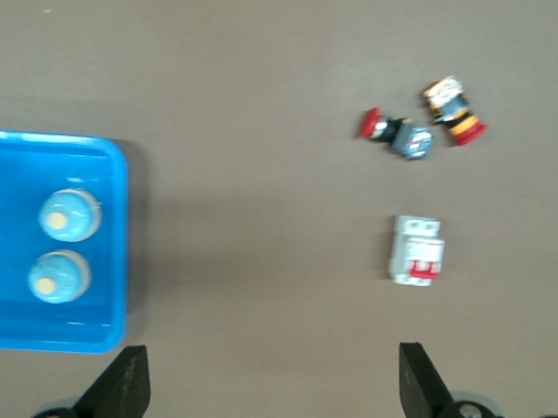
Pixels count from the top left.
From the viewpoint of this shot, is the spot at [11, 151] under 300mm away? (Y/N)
N

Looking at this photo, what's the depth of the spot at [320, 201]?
522mm

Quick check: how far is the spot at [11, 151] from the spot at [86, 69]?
135mm

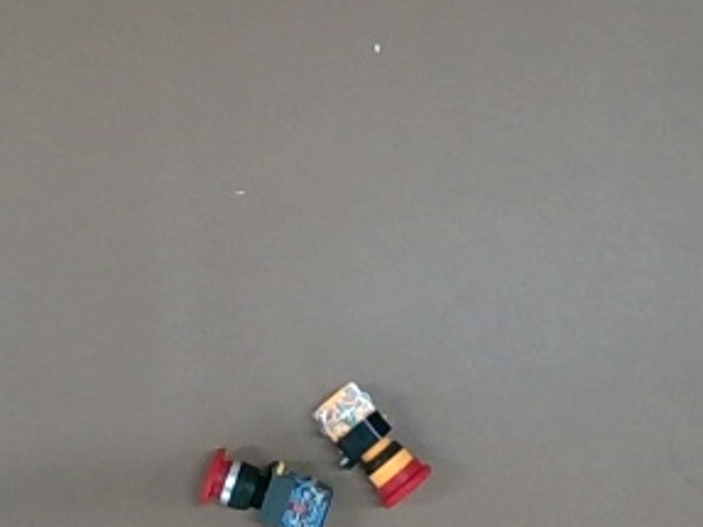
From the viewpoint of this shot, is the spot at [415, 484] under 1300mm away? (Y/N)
Y

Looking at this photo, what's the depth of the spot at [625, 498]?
592mm

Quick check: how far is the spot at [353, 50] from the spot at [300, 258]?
139mm

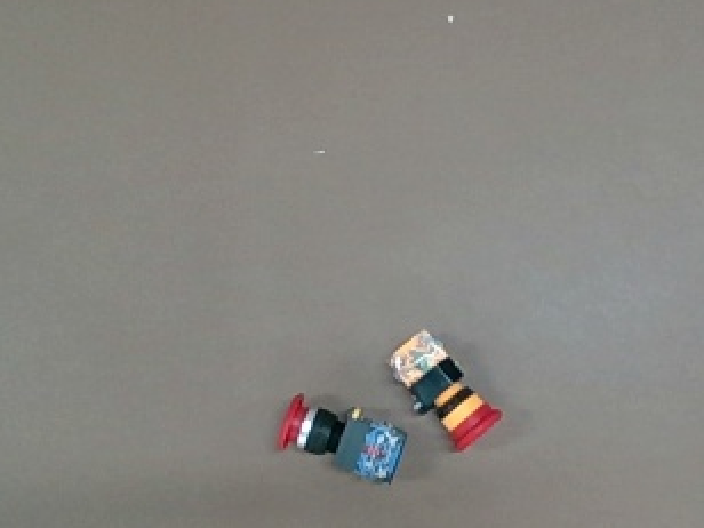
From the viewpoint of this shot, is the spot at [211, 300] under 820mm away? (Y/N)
Y

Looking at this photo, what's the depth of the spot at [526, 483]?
570mm

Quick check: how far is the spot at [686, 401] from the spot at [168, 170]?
382mm

